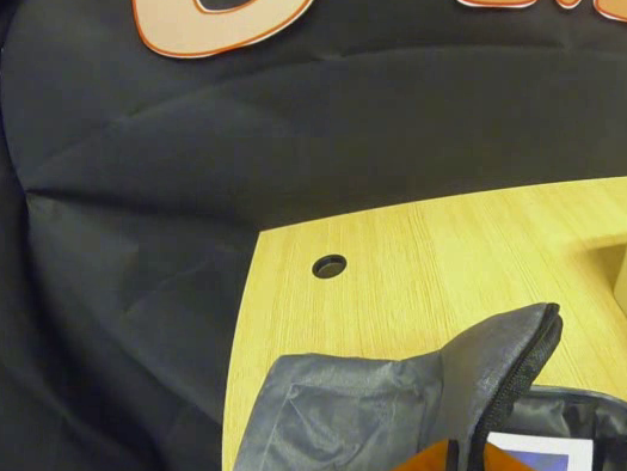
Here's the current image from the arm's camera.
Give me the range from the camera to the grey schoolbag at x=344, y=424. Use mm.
Depth: 339 millimeters.
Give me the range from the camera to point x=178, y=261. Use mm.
Depth: 758 millimeters.
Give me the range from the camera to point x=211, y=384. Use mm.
Depth: 918 millimeters.
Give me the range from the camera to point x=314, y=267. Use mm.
Depth: 637 millimeters.
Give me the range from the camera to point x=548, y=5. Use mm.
Depth: 389 millimeters.
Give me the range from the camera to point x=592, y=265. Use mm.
Depth: 458 millimeters.
